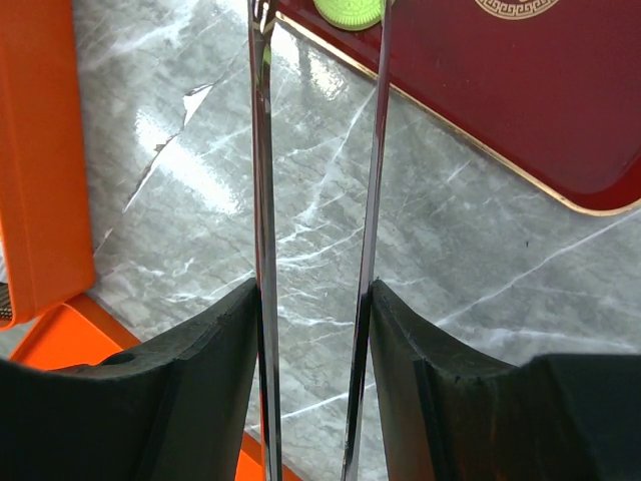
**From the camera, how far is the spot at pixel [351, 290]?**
Approximately 9.8 inches

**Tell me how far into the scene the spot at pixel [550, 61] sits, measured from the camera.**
Approximately 7.9 inches

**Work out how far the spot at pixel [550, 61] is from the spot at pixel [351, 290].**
Approximately 6.5 inches

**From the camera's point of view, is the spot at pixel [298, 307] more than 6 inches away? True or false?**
True

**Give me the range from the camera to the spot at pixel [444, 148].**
Approximately 8.6 inches

